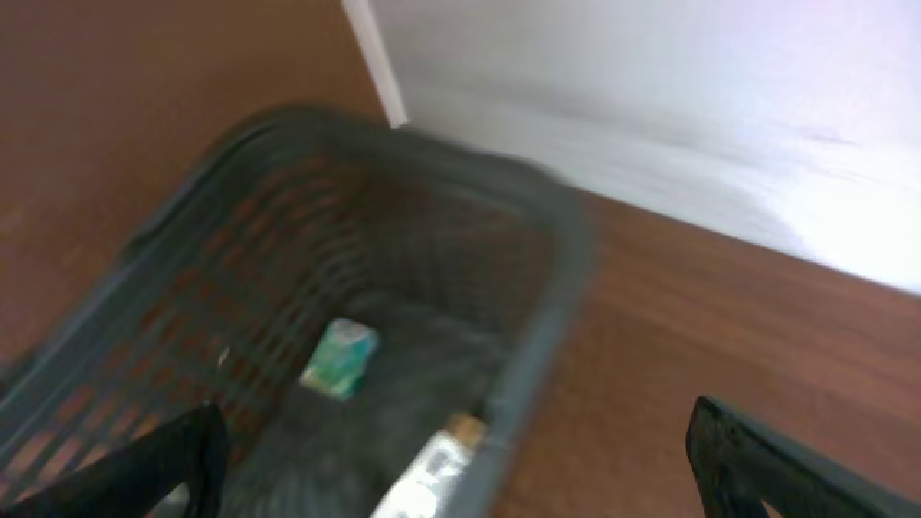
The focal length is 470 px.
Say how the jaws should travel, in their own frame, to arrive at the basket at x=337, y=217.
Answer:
4.7 in to the left, 3.4 in down, 13.6 in forward
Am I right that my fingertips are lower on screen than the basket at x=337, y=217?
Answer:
Yes
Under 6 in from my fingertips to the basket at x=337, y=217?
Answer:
No
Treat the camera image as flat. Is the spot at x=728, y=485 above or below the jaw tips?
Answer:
Below
